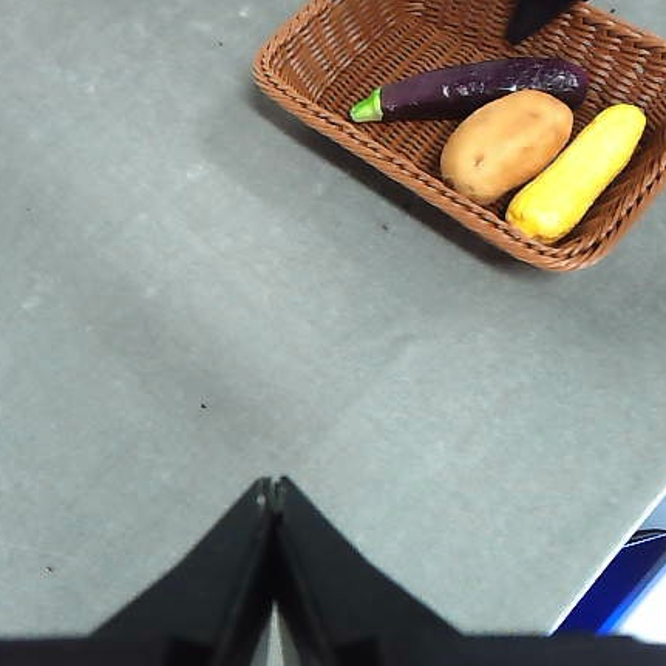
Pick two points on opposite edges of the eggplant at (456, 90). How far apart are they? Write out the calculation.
Physical size ≈ 15.7 cm
Opposite edges: (365, 98), (587, 79)
Size in pixels = √((587 - 365)² + (98 - 79)²) = 223 px
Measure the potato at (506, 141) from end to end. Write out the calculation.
Physical size ≈ 9.2 cm
Opposite edges: (457, 191), (552, 96)
Size in pixels = √((552 - 457)² + (191 - 96)²) = 134 px
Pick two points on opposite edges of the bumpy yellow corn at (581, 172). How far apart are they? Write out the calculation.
Physical size ≈ 3.6 cm
Opposite edges: (561, 153), (600, 191)
Size in pixels = √((600 - 561)² + (191 - 153)²) = 54 px
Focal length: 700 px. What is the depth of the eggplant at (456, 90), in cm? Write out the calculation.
Depth = focal length × physical size / size in pixels = 700 × 15.7 / 223 = 49.3 cm
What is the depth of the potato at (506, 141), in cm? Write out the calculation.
Depth = focal length × physical size / size in pixels = 700 × 9.2 / 134 = 48.1 cm
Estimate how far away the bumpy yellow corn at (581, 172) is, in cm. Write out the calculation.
Depth = focal length × physical size / size in pixels = 700 × 3.6 / 54 = 46.7 cm
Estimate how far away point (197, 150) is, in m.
0.58
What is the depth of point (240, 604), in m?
0.09
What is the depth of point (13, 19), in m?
0.68
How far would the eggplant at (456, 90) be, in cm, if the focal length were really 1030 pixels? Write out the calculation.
Depth = focal length × physical size / size in pixels = 1030 × 15.7 / 223 = 72.5 cm
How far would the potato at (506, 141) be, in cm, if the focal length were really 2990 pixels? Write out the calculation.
Depth = focal length × physical size / size in pixels = 2990 × 9.2 / 134 = 205.3 cm
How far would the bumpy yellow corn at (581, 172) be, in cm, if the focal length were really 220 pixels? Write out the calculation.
Depth = focal length × physical size / size in pixels = 220 × 3.6 / 54 = 14.7 cm
